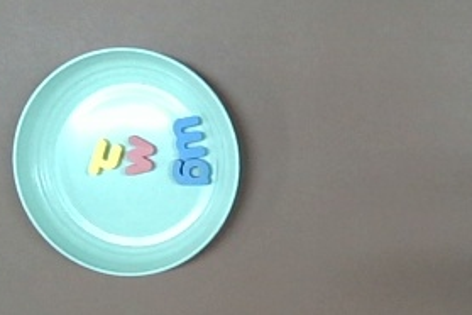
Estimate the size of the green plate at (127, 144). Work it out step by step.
Actual size ≈ 19.8 cm
Edge pixels: (126, 49), (126, 275)
Apparent size = 275 - 49 = 226 px
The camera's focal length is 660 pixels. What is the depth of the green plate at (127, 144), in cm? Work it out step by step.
Depth = focal length × actual size / apparent size = 660 × 19.8 / 226 = 57.8 cm
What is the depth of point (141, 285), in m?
0.614
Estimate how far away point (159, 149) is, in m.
0.590
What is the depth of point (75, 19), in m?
0.582
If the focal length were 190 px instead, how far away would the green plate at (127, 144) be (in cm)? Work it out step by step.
Depth = focal length × actual size / apparent size = 190 × 19.8 / 226 = 16.6 cm
